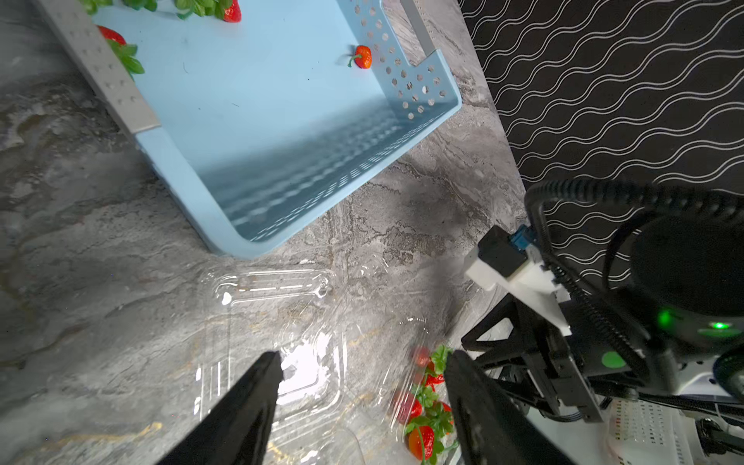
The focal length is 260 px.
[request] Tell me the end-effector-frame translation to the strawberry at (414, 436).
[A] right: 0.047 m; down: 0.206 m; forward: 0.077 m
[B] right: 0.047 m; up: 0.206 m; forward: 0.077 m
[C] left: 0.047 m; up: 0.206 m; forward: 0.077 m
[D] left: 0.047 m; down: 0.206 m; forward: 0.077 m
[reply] [A]
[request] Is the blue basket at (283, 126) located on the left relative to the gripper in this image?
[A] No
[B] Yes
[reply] [B]
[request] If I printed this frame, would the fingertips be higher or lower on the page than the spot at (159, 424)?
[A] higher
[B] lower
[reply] [A]
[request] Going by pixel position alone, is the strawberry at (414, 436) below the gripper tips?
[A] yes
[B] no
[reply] [A]
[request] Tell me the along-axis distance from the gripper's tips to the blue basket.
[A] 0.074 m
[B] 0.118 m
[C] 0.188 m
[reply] [C]
